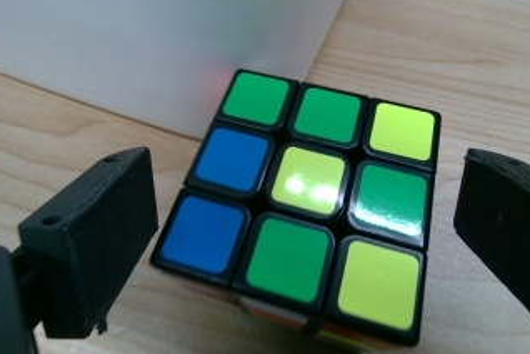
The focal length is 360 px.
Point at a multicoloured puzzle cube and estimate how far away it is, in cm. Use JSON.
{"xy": [295, 236], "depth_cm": 7.8}
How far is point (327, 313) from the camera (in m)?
0.070
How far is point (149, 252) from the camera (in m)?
0.133
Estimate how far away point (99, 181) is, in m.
0.076
